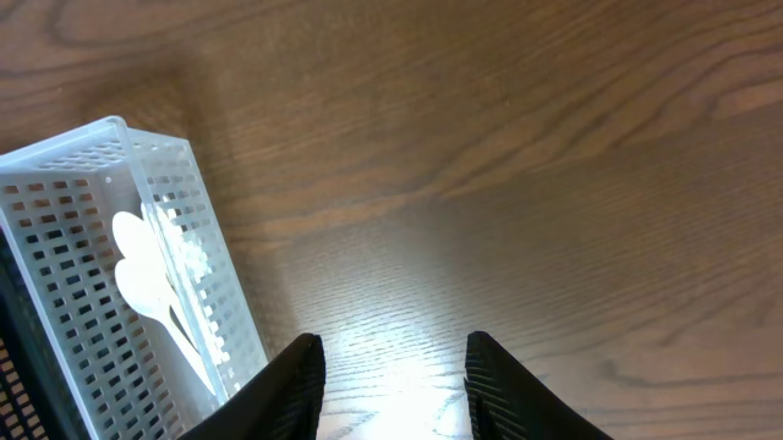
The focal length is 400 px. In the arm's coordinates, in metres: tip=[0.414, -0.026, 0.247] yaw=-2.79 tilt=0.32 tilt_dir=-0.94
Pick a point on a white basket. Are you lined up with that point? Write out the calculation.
White basket: at (80, 177)
Spot straight below the gripper: (417, 223)
Offset right in the image ≈ -0.303 m
Offset up in the image ≈ 0.040 m
Image right, in the arm's axes = (cos(yaw), sin(yaw)) = (cos(-2.79), sin(-2.79)) = (-0.939, -0.344)
Image up, in the arm's axes = (-sin(yaw), cos(yaw)) = (0.344, -0.939)
Move = offset right · image right + offset up · image up = -0.303 · (-0.939, -0.344) + 0.040 · (0.344, -0.939) = (0.298, 0.067) m
New position = tip + move = (0.414, -0.026) + (0.298, 0.067) = (0.712, 0.041) m
Length of the move = √(0.298² + 0.067²) = 0.305 m
Lined up (within 0.02 m)? 0.305 ≥ 0.02, so no
